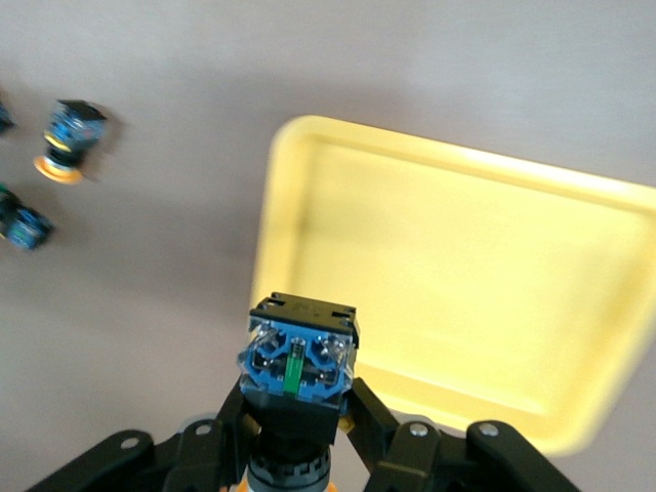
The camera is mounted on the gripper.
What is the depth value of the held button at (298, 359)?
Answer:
119 mm.
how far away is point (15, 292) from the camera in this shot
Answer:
516 mm.
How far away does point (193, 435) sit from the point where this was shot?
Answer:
112 mm.
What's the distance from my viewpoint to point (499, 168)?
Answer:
309 mm.
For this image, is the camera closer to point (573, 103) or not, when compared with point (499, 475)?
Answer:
No.
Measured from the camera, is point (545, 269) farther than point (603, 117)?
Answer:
Yes.
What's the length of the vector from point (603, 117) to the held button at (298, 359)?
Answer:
313 mm.
